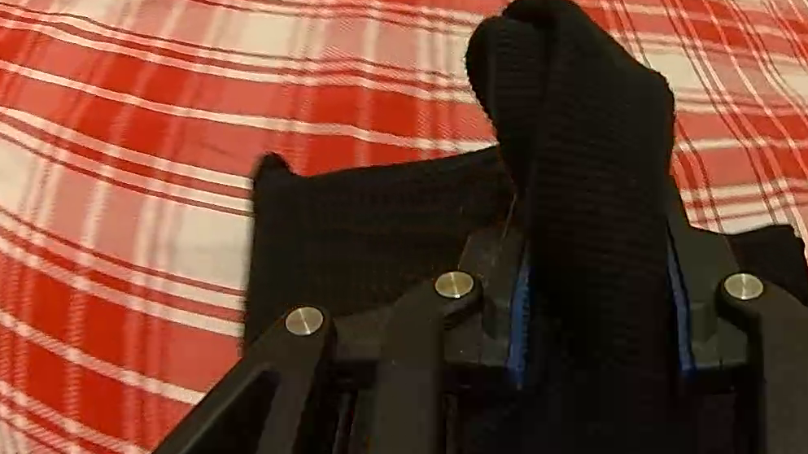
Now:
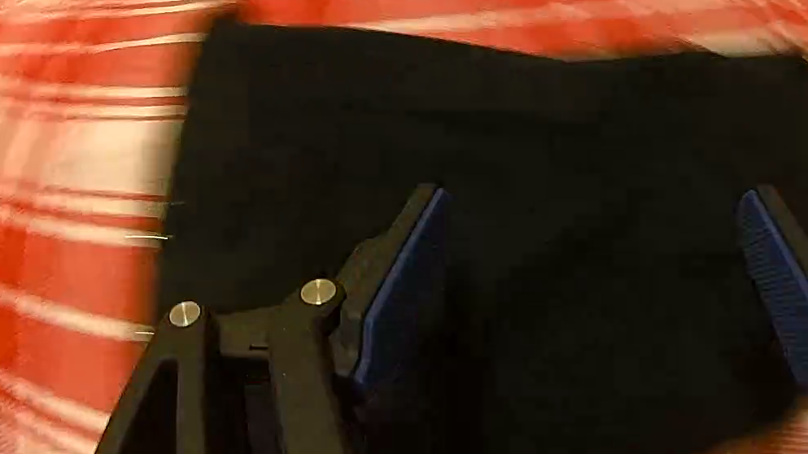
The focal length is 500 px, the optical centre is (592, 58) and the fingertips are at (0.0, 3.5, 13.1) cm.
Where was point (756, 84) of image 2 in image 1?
[758, 256]
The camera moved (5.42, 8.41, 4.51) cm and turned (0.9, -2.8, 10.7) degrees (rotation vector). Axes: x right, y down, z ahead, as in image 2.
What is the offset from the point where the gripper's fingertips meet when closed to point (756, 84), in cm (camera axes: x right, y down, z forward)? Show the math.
Same point in image 1: (758, 256)
Lens distortion: too large to triangulate
Depth ≈ 23.5 cm
Right of the camera ≈ 8.0 cm
Down from the camera ≈ 1.3 cm
From the fingertips = (right, down, depth) − fingertips = (8.0, 1.3, 23.5) − (0.0, 3.5, 13.1) = (8.0, -2.2, 10.4) cm
Between the fingers? no
